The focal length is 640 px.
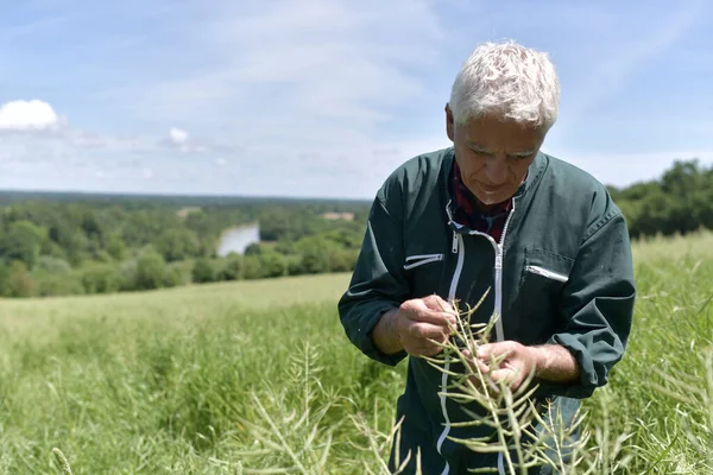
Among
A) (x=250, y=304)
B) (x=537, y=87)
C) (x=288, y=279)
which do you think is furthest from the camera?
(x=288, y=279)

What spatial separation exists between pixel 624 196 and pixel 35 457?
80.4 meters

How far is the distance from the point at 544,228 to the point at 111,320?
13.2 m

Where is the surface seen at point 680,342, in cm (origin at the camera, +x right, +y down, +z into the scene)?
(135, 44, 267)

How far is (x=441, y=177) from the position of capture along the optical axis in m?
2.40

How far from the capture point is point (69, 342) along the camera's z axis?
349 inches

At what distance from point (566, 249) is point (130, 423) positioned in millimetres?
3092

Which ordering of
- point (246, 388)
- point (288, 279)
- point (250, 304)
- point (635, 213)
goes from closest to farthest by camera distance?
point (246, 388)
point (250, 304)
point (288, 279)
point (635, 213)

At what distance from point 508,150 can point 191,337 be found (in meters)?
3.74

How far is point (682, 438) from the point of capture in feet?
5.26

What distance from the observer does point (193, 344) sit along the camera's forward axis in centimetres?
493

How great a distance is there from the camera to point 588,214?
7.30ft

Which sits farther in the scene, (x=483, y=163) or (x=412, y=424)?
(x=412, y=424)

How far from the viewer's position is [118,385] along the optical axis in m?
4.59

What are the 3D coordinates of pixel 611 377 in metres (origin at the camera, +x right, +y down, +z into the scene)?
(1.25, 0.68, 3.15)

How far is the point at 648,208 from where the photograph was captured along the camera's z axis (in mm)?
64938

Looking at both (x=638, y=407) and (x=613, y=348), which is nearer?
(x=613, y=348)

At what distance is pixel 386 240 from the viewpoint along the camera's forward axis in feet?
7.93

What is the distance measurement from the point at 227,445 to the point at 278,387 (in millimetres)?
859

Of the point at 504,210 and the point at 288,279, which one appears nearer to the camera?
the point at 504,210

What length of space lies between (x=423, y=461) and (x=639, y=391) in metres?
0.96

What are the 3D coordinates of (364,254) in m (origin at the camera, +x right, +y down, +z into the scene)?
(0.03, 0.07, 2.42)

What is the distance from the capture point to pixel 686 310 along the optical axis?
9.64 ft
